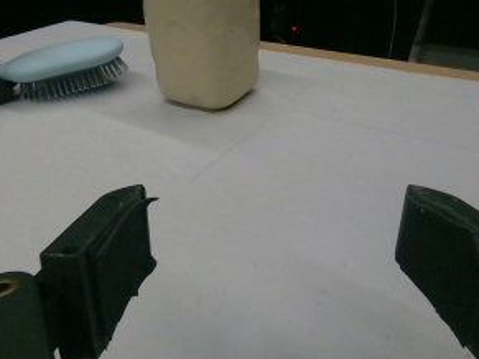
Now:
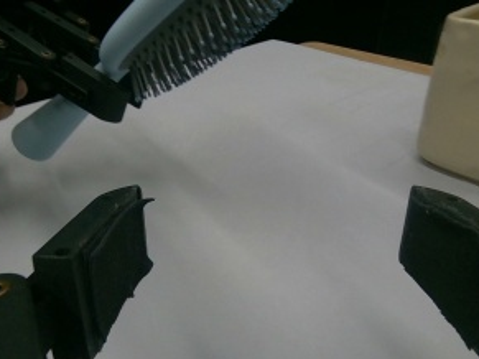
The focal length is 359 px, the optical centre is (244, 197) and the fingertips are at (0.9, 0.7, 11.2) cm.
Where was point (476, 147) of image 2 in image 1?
[190, 79]
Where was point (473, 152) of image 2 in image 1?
[190, 83]
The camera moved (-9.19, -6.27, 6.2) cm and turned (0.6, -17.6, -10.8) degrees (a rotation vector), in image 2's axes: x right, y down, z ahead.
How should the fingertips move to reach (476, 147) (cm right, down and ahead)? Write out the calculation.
Same point in image 1: (190, 79)
Lens distortion: small
With the camera's turn undone = (190, 79) rotated by (-0.6, 17.6, 10.8) degrees = (324, 84)
Shift in x = 324 - 476 = -152 px
Pixels from centre = 324 - 244 = 80 px
Depth = (focal length × move right - pixels from centre × move ahead) / shift = (359 × (-9.19) - 80 × 6.2) / (-152) = (-3299.21 - 496) / (-152) = -3795.21 / (-152) = 25.0 cm
Right of the camera = (x - centre x) × depth / focal length = (476 - 244) × 25.0 / 359 = 16.2 cm
Down from the camera = (y - centre y) × depth / focal length = (147 - 197) × 25.0 / 359 = -3.5 cm
From the fingertips = (right, down, depth) - fingertips = (16.2, -3.5, 25.0) - (0.9, 0.7, 11.2) = (15.3, -4.2, 13.8) cm
Would closing now pinch that exact spot? no
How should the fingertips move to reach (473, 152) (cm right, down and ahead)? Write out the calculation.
Same point in image 1: (190, 83)
Lens distortion: small
With the camera's turn undone = (190, 83) rotated by (-0.6, 17.6, 10.8) degrees = (323, 88)
Shift in x = 323 - 473 = -150 px
Pixels from centre = 323 - 244 = 79 px
Depth = (focal length × move right - pixels from centre × move ahead) / shift = (359 × (-9.19) - 79 × 6.2) / (-150) = (-3299.21 - 489.8) / (-150) = -3789.01 / (-150) = 25.3 cm
Right of the camera ≈ 16.3 cm
Down from the camera ≈ -3.2 cm
From the fingertips = (right, down, depth) - fingertips = (16.3, -3.2, 25.3) - (0.9, 0.7, 11.2) = (15.4, -3.9, 14.1) cm
Would closing now pinch that exact spot? no
